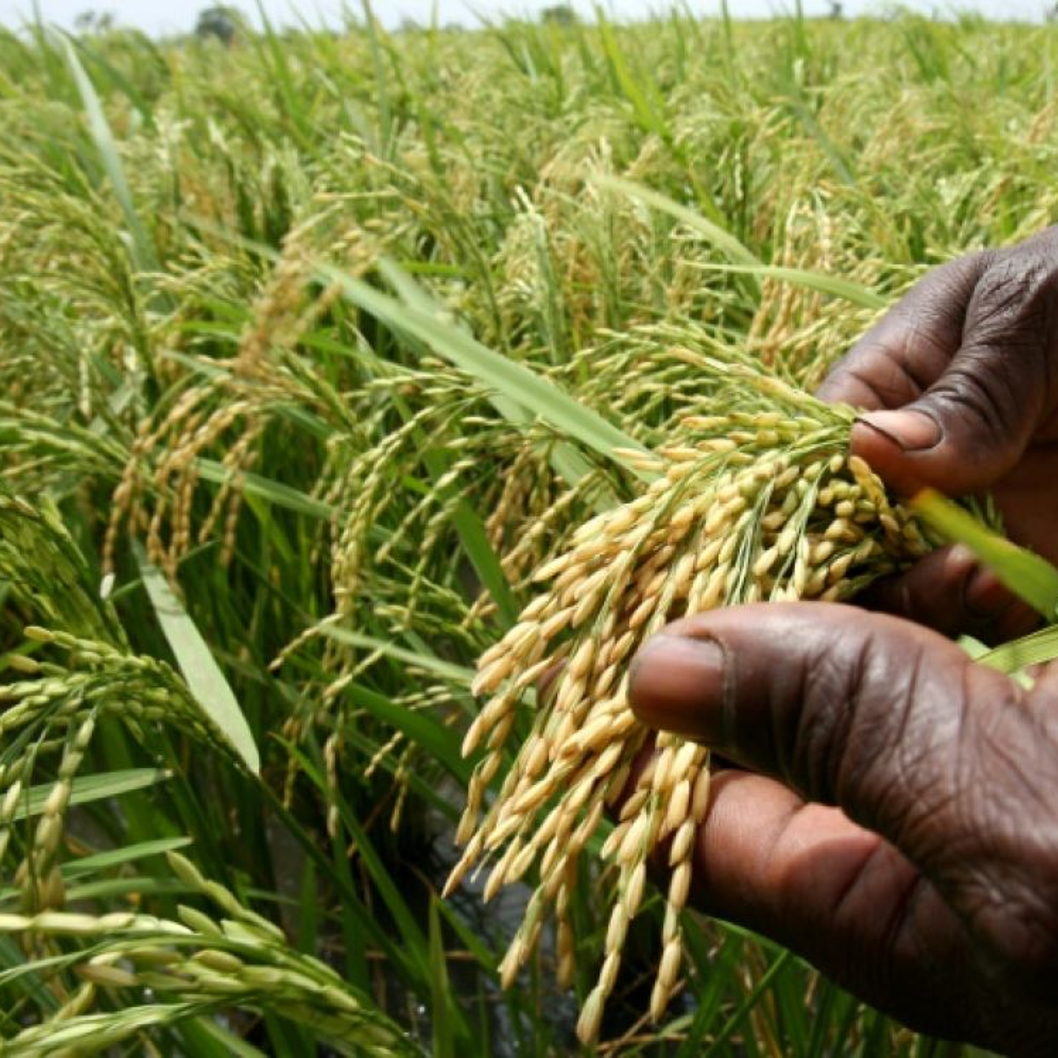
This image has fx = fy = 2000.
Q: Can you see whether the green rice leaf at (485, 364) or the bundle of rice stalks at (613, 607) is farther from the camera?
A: green rice leaf
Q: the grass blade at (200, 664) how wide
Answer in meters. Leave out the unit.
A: 0.012
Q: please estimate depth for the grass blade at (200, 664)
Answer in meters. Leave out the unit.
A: 0.720
